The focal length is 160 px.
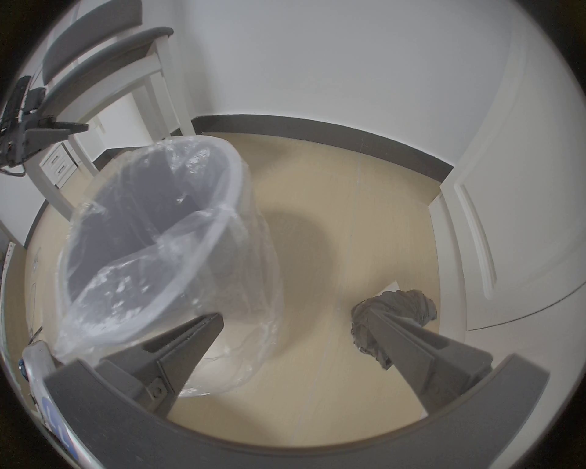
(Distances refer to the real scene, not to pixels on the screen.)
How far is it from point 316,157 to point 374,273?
441mm

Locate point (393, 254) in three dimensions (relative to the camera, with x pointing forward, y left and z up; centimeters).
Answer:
(34.3, -24.0, -4.6)

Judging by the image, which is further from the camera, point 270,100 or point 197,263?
point 270,100

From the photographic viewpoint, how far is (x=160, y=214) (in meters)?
0.209

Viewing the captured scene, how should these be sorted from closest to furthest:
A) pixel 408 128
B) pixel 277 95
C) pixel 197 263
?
pixel 197 263 → pixel 408 128 → pixel 277 95

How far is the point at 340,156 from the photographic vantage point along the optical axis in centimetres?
54.8

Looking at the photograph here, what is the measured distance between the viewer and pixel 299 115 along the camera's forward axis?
1.708 feet

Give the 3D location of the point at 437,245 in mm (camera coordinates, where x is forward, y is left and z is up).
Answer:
(347, -401, -30)

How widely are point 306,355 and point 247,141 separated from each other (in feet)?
2.445

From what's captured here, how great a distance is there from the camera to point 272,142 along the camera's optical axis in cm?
59.5

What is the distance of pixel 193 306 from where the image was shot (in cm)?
7.6

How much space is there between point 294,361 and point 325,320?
0.307 feet

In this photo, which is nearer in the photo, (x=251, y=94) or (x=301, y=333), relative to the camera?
(x=301, y=333)

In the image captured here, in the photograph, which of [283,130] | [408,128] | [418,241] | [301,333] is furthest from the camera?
[283,130]

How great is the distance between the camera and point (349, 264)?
33.0 cm

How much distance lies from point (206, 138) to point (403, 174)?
2.138 feet

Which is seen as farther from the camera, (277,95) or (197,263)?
(277,95)

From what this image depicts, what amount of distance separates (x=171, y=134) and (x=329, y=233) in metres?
0.789

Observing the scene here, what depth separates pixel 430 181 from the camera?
0.505 m

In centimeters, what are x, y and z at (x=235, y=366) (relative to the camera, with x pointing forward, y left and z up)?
(21.7, 10.2, -23.0)

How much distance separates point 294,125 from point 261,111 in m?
0.154

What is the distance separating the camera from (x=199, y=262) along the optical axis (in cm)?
7.6

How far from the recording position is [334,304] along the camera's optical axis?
286mm
